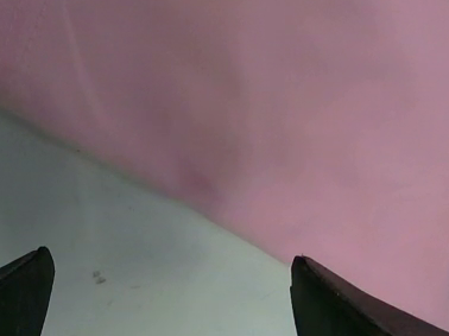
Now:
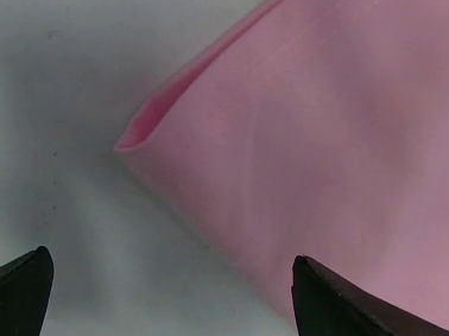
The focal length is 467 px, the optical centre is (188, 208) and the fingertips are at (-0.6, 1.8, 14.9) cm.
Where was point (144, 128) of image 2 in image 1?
out of view
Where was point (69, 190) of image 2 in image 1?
out of view
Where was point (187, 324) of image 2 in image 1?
[89, 233]
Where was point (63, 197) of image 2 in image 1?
out of view
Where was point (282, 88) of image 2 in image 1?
out of view
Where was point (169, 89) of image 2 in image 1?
out of view
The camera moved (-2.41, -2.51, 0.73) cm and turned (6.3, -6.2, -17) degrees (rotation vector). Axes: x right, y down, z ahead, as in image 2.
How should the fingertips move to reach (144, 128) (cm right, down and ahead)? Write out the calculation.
Same point in image 1: out of view, so can't triangulate
Estimated depth ≈ 13.8 cm
Right of the camera = (x − centre x) × depth ÷ focal length = (144 − 188) × 13.8 ÷ 467 = -1.3 cm
Down from the camera = (y − centre y) × depth ÷ focal length = (128 − 208) × 13.8 ÷ 467 = -2.4 cm
Offset = (right, down, depth) − fingertips = (-1.3, -2.4, 13.8) − (-0.6, 1.8, 14.9) = (-0.7, -4.2, -1.1) cm
Between the fingers? no
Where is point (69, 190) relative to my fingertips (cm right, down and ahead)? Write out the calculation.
Same point in image 1: out of view, so can't triangulate
Estimated depth ≈ 14.7 cm
Right of the camera = (x − centre x) × depth ÷ focal length = (69 − 188) × 14.7 ÷ 467 = -3.7 cm
Down from the camera = (y − centre y) × depth ÷ focal length = (190 − 208) × 14.7 ÷ 467 = -0.6 cm
Offset = (right, down, depth) − fingertips = (-3.7, -0.6, 14.7) − (-0.6, 1.8, 14.9) = (-3.1, -2.4, -0.2) cm
Between the fingers? no
